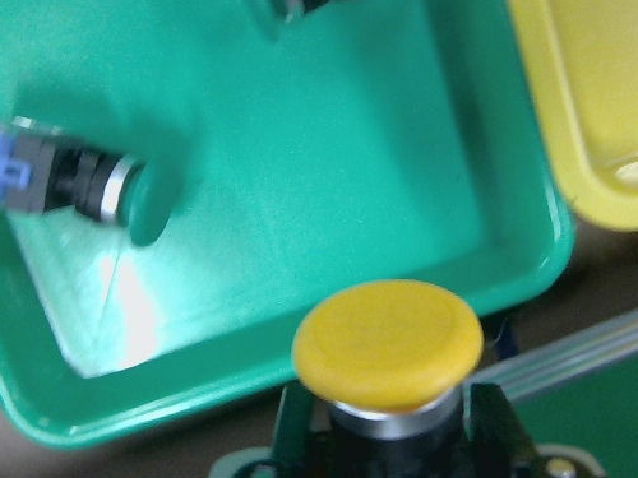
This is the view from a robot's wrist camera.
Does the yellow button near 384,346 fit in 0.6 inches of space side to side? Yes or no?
No.
